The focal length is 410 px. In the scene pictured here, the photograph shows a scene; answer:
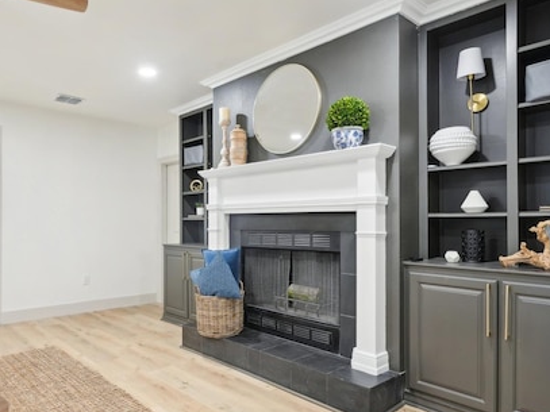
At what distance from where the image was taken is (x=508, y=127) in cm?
262

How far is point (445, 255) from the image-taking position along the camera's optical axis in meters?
2.91

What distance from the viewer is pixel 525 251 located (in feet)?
8.11

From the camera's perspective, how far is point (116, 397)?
2.62 meters

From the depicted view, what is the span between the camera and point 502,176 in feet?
9.24

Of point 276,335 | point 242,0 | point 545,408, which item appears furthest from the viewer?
point 276,335

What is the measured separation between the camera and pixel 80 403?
2.52m

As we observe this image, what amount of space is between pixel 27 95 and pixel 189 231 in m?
2.45

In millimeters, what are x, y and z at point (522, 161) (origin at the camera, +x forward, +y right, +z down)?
(2569, 1415, -255)

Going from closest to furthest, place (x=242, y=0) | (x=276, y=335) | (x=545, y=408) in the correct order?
(x=545, y=408), (x=242, y=0), (x=276, y=335)

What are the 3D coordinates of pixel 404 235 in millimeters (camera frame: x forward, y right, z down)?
(2791, 829, 196)

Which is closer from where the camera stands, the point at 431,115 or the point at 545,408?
the point at 545,408

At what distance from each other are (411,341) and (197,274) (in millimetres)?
1641

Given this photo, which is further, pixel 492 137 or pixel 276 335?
pixel 276 335

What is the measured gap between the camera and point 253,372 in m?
3.06

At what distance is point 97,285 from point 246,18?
13.3 feet

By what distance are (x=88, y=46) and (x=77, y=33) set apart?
24cm

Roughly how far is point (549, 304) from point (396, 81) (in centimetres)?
153

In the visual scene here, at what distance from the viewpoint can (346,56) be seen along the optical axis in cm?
305

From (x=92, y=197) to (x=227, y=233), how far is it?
2.55 metres

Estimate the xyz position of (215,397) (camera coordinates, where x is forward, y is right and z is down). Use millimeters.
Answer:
(2698, -401, 1276)

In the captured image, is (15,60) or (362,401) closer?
(362,401)

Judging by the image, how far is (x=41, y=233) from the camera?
15.9 ft
